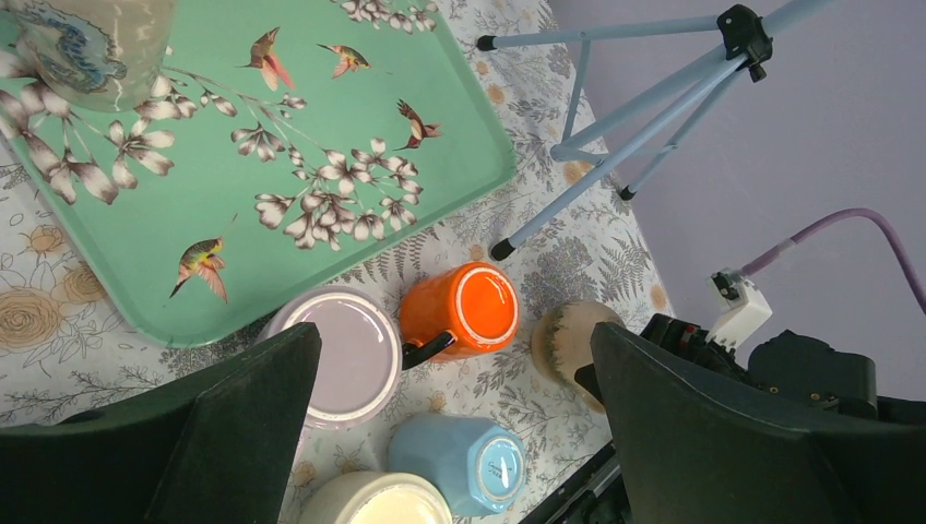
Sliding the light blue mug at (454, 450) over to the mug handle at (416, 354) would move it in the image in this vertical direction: up.
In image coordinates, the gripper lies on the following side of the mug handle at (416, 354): right.
